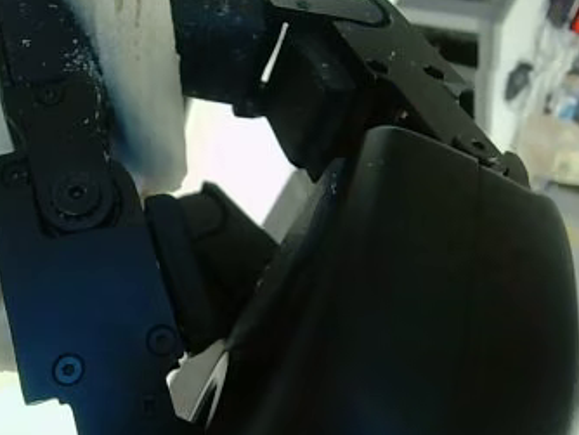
Query: Measure the spot at (552, 101) to the spot at (234, 167), straight line.
(1) 77 cm
(2) 149 cm
Result: 2
Query: Need depth of the spot at (557, 28) from the camera.
(1) 136 cm
(2) 67 cm
(3) 33 cm
Result: 1
Query: Tell me which of the spot at (552, 101) and the spot at (234, 167) is more distant from the lens.
(1) the spot at (234, 167)
(2) the spot at (552, 101)
Result: 2
